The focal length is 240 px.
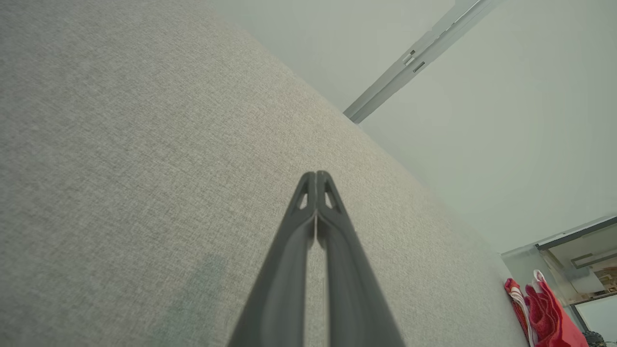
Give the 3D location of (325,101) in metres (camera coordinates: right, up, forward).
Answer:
(0.027, 0.108, 0.411)

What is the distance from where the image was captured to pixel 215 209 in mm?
161

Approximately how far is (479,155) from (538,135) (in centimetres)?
16.9

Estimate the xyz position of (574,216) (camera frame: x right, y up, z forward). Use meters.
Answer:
(1.045, -0.213, 0.878)

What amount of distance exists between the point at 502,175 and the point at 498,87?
1.132 feet

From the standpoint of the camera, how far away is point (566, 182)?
2.611 feet

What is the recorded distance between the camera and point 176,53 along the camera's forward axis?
0.223 meters

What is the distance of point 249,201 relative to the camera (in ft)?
0.597

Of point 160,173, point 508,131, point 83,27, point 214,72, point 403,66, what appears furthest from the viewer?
point 508,131

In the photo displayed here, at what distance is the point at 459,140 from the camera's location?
0.762m

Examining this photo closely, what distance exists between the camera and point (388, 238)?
0.268 m

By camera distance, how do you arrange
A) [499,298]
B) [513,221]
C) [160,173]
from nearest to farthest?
[160,173] < [499,298] < [513,221]

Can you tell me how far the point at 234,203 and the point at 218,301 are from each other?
0.064m

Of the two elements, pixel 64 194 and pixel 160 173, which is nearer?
pixel 64 194

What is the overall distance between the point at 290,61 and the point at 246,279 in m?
0.645

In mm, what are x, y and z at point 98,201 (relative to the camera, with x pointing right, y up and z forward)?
(-116, -21, 124)

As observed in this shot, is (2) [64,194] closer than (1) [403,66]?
Yes

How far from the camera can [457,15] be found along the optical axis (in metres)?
0.554

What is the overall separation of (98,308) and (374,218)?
243 mm

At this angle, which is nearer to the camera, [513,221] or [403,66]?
[403,66]

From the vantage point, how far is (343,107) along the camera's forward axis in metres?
0.748

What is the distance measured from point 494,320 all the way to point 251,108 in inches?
17.72

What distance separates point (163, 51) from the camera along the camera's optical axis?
0.700 ft
